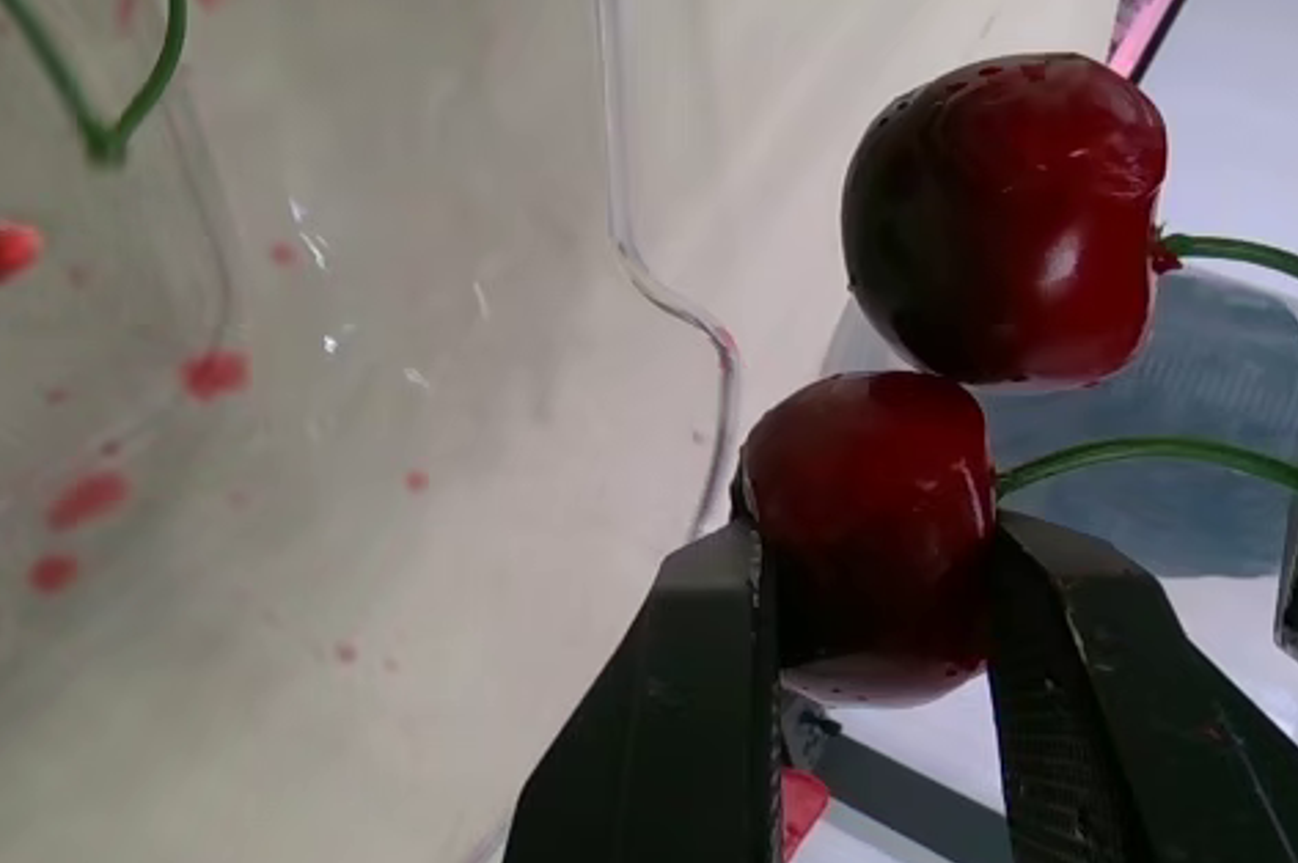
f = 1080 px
Can I get the width of the glossy red cherry at (1005,188)? Roughly is fine.
approx. 0.03 m

distance from camera to the green cherry stem at (105,141)? Roughly is fine.
approx. 0.14 m

What's the z-distance of the glossy red cherry at (1005,188) from the camera? Roughly is fine.
approx. 0.09 m

